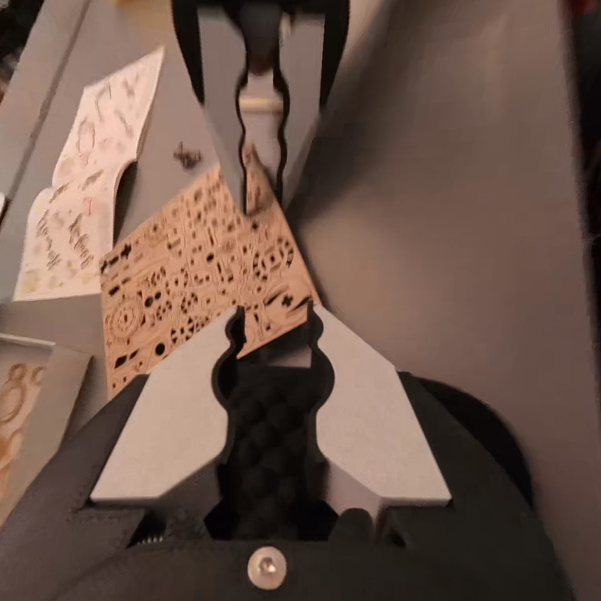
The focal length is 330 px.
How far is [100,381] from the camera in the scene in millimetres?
256

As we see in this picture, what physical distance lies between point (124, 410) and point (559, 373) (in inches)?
7.06

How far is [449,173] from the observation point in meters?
0.22

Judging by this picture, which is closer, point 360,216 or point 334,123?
point 360,216

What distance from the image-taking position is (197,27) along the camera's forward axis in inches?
7.64

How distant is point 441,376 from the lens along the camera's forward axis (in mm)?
173

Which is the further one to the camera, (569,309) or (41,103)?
(41,103)

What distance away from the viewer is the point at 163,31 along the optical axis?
43.2cm

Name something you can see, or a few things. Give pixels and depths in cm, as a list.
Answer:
- sheet (208, 266): 24.4 cm

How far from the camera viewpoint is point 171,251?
26.7 cm

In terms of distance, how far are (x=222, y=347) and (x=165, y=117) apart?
1.151 ft

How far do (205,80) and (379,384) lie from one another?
0.656 feet

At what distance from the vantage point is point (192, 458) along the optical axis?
0.215 feet

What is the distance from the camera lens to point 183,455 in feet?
0.22

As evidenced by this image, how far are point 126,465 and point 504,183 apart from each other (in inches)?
8.85

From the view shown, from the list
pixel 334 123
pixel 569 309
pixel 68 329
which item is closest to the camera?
pixel 569 309

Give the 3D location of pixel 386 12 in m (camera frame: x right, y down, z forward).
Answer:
(0.064, -0.218, 0.289)

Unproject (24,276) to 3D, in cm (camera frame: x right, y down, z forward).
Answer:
(-30.2, -2.4, 34.8)
